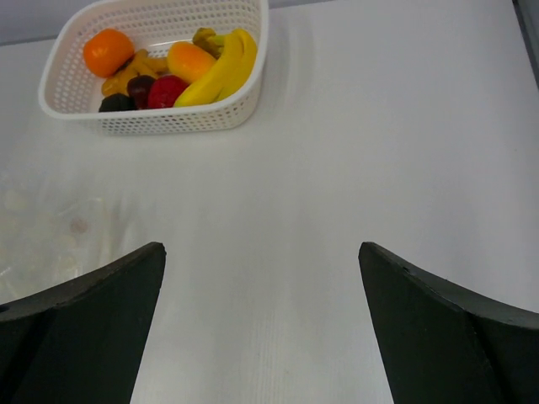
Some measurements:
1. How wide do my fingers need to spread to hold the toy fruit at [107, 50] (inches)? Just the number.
3.3
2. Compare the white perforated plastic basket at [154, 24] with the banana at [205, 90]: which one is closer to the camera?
banana
